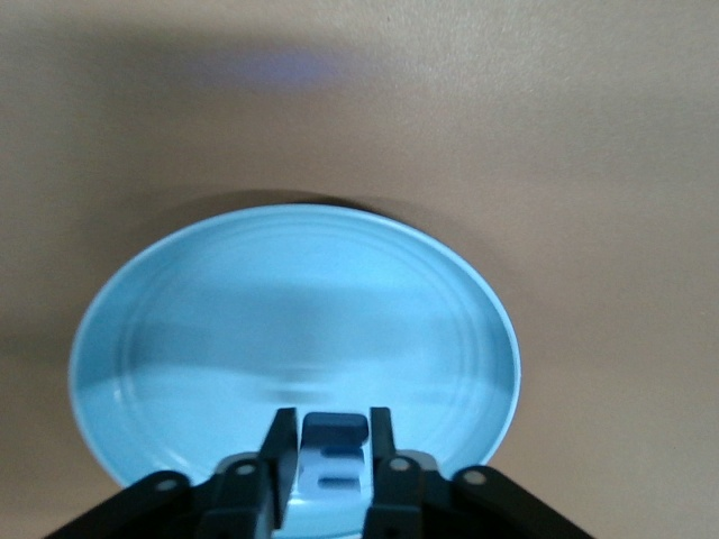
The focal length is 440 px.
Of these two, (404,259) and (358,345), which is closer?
(404,259)

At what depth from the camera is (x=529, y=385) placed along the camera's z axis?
233 millimetres

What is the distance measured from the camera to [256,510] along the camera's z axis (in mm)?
94

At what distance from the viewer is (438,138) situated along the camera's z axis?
171 millimetres

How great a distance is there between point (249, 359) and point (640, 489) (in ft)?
0.873

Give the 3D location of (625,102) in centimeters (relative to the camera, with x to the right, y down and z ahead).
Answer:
(10.4, -6.7, 17.1)

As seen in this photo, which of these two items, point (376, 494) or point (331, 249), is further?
point (331, 249)

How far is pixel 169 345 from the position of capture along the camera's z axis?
0.641 feet

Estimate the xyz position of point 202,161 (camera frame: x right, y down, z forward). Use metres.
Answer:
(-0.062, -0.043, 0.168)

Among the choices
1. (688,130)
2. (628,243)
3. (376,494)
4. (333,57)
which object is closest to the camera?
(376,494)

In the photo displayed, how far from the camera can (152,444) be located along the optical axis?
8.32 inches

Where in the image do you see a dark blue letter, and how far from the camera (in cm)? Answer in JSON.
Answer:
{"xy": [335, 448], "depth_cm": 14.1}

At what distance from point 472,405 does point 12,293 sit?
0.218m

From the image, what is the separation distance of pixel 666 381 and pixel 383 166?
0.663ft

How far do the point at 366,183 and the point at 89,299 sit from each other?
131 mm

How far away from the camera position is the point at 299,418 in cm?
22.2

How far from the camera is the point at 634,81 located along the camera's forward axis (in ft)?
0.548

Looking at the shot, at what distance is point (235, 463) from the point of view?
4.65 inches
